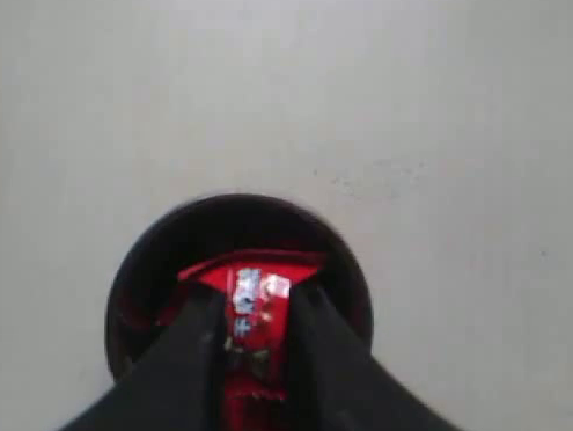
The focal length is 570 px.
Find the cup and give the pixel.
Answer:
(352, 271)

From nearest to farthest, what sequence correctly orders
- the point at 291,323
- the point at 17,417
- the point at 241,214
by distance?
1. the point at 291,323
2. the point at 241,214
3. the point at 17,417

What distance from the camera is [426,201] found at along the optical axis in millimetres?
226

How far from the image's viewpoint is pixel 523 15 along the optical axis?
0.760 feet

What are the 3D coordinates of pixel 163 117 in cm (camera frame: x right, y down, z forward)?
(-4.9, -3.9, 22.1)

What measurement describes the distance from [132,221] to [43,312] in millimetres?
47

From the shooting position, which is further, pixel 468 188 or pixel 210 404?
pixel 468 188

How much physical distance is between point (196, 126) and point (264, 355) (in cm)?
12.9

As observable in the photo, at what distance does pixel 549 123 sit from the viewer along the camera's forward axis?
230 mm

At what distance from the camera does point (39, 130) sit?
21.8 cm

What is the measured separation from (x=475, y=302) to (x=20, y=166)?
0.599ft

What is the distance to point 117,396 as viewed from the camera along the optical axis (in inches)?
3.01

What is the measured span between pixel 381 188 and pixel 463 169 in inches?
1.30

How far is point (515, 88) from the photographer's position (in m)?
0.230

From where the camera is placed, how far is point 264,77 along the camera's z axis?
0.737ft

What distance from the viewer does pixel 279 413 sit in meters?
0.122

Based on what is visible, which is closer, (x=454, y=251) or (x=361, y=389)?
(x=361, y=389)

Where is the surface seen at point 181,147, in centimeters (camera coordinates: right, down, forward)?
(-4.1, -2.7, 22.1)
